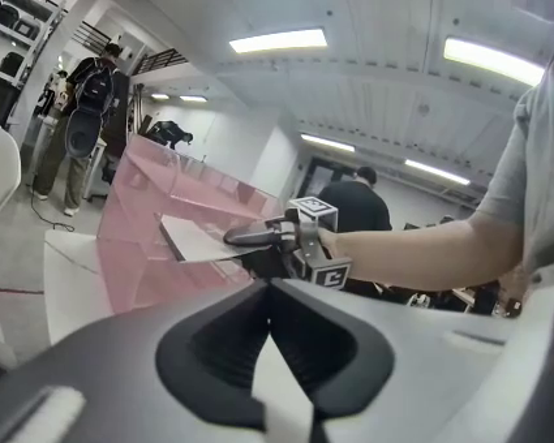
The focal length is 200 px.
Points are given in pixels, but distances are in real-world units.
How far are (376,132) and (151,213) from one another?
4060 millimetres

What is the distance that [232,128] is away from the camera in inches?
161.70

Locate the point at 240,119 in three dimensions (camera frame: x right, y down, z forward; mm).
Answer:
(-824, -2337, 4037)

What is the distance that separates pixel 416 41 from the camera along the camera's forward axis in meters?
1.166

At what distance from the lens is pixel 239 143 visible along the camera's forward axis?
158.91 inches

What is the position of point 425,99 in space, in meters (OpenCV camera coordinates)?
(1.951, -1.455, 1.892)

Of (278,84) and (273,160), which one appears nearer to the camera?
(278,84)

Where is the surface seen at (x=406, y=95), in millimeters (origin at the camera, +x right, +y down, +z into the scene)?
(1741, -1560, 2004)

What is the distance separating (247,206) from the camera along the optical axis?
0.431 m

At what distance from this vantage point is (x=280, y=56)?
2195mm

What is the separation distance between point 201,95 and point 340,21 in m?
4.034

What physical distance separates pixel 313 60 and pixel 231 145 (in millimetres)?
2598

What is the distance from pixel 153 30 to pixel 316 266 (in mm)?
3787

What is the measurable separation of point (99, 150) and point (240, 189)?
2560mm

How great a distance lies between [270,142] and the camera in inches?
153.42

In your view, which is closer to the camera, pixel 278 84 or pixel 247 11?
pixel 247 11

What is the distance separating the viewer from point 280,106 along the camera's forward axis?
369.6 centimetres

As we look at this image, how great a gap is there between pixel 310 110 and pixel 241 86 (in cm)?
155.4

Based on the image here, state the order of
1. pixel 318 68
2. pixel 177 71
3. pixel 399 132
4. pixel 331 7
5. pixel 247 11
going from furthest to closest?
pixel 177 71 > pixel 399 132 > pixel 318 68 > pixel 247 11 > pixel 331 7

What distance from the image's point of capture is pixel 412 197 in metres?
4.506

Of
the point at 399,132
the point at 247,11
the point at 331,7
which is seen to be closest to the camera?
the point at 331,7

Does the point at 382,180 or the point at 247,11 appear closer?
the point at 247,11

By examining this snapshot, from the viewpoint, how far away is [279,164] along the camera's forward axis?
4476mm
